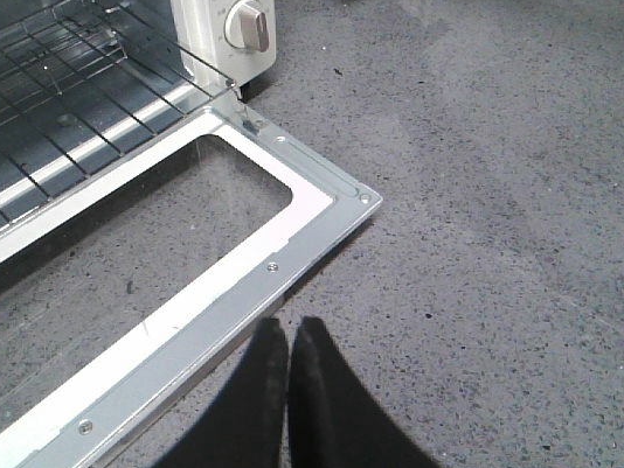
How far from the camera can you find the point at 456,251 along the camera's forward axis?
37.0cm

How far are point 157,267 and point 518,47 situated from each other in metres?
0.360

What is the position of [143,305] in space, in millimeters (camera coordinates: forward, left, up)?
(348, 102, -43)

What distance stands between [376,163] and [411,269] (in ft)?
0.306

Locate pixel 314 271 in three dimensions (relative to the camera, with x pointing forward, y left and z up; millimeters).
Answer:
(364, -2, -23)

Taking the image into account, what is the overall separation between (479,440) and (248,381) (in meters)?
0.244

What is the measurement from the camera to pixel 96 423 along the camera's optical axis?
0.893ft

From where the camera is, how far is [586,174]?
1.334 feet

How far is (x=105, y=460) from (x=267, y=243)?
13.8 cm

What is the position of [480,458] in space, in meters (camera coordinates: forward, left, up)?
(0.294, -0.082, -0.108)

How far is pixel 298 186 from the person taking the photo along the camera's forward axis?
36.0cm

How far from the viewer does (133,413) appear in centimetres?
27.6

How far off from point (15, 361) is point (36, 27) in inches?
11.20

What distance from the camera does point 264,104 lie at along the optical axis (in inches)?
18.26

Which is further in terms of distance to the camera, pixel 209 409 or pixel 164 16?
pixel 164 16

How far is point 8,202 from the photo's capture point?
0.350 meters

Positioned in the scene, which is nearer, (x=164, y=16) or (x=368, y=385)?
(x=368, y=385)

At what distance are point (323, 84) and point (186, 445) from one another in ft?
1.426

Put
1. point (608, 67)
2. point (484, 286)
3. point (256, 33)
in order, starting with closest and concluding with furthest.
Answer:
point (484, 286)
point (256, 33)
point (608, 67)

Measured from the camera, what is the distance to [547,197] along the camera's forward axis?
0.394 meters

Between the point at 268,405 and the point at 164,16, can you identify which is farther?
the point at 164,16

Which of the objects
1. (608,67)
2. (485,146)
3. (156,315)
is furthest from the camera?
(608,67)

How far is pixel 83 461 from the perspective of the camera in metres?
0.262
